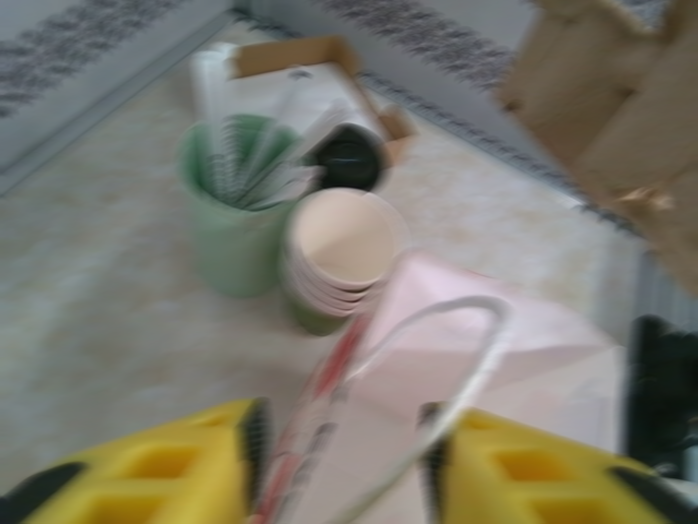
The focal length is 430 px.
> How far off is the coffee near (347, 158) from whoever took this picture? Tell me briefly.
About 16.4 inches.
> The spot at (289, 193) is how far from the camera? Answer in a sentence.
I'd estimate 12.4 inches.
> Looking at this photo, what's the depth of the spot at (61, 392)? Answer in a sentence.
Its depth is about 14.8 inches.
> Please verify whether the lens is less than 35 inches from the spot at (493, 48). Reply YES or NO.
YES.
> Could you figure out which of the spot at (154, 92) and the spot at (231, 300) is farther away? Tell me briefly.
Farther: the spot at (154, 92)
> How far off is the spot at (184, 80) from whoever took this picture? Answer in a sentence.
The camera is 23.1 inches from the spot at (184, 80).
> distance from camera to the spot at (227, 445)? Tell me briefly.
Close to 2.8 inches.
